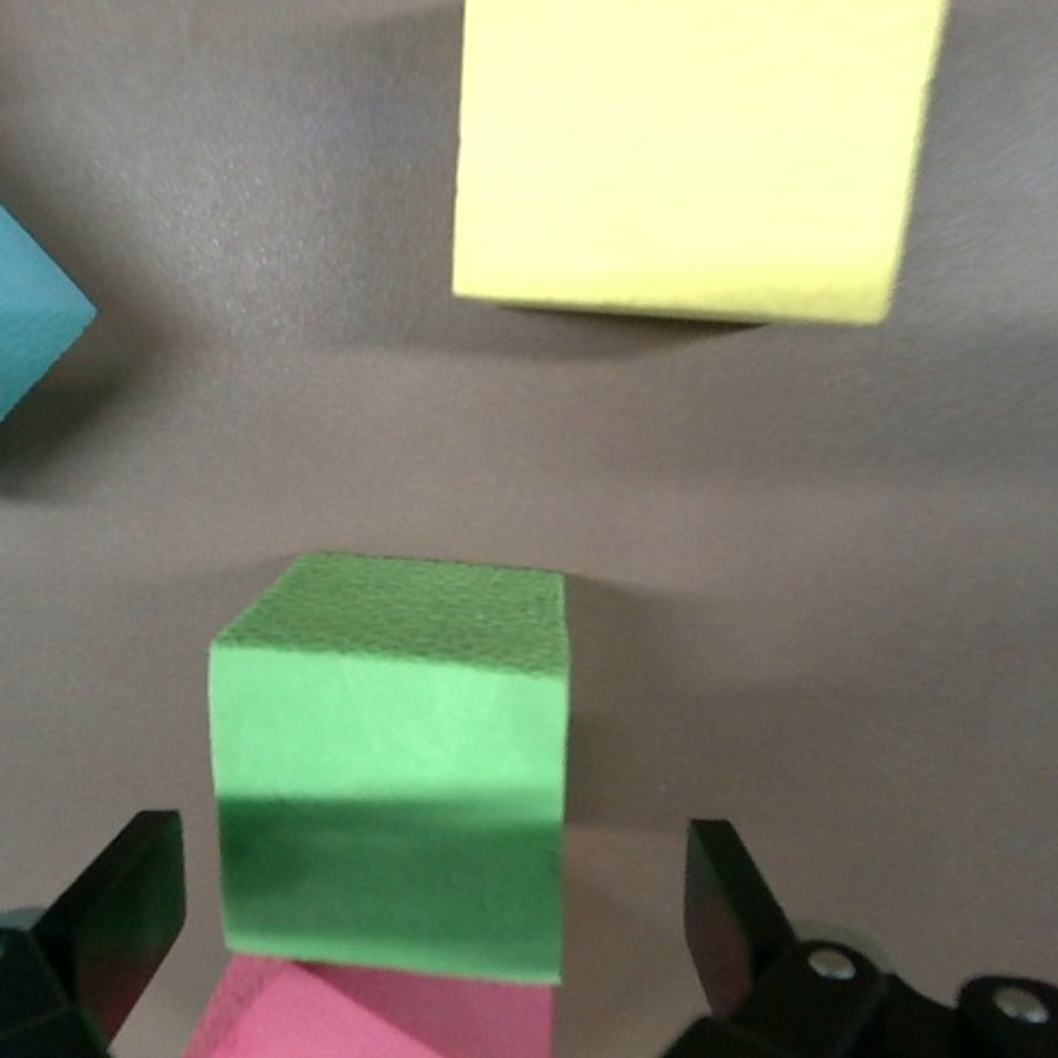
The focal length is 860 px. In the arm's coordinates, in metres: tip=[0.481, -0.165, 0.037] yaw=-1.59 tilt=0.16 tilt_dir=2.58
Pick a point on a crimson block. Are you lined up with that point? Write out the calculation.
Crimson block: at (373, 1019)
Going straight down, the gripper lands at: (436, 861)
Offset right in the image: about -0.011 m
Offset up in the image: about -0.024 m
Image right, in the arm's axes = (cos(yaw), sin(yaw)) = (cos(-1.59), sin(-1.59)) = (-0.019, -1.000)
Image up, in the arm's axes = (-sin(yaw), cos(yaw)) = (1.000, -0.019)
Move = offset right * image right + offset up * image up = -0.011 * (-0.019, -1.000) + (-0.024) * (1.000, -0.019) = (-0.024, 0.011) m
Goal = tip + move = (0.481, -0.165) + (-0.024, 0.011) = (0.457, -0.154) m
Distance to move = sqrt((-0.024)^2 + 0.011^2) = 0.026 m
Lined up (within 0.02 m)? 0.026 >= 0.02, so no
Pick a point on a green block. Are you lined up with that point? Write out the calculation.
Green block: at (391, 750)
Going straight down, the gripper lands at: (436, 861)
Offset right in the image: about -0.004 m
Offset up in the image: about 0.033 m
Image right, in the arm's axes = (cos(yaw), sin(yaw)) = (cos(-1.59), sin(-1.59)) = (-0.019, -1.000)
Image up, in the arm's axes = (-sin(yaw), cos(yaw)) = (1.000, -0.019)
Move = offset right * image right + offset up * image up = -0.004 * (-0.019, -1.000) + 0.033 * (1.000, -0.019) = (0.033, 0.003) m
Goal = tip + move = (0.481, -0.165) + (0.033, 0.003) = (0.514, -0.162) m
Distance to move = sqrt(0.033^2 + 0.003^2) = 0.033 m
Lined up (within 0.02 m)? 0.033 >= 0.02, so no
